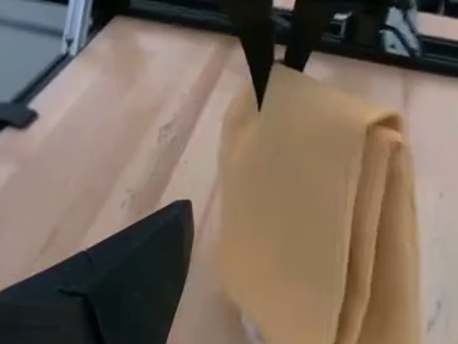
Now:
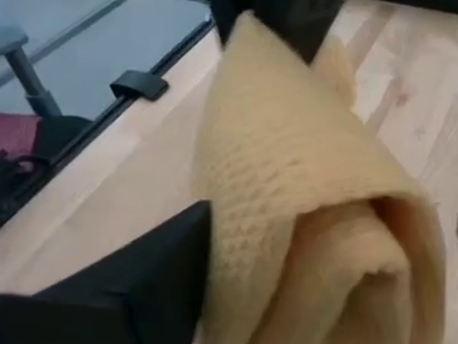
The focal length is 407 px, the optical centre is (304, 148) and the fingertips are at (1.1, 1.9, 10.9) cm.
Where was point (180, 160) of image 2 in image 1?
[66, 176]
